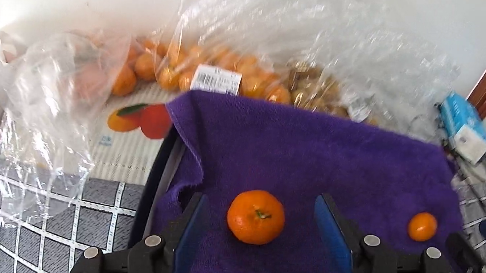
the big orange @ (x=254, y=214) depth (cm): 15
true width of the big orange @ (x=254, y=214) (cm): 4
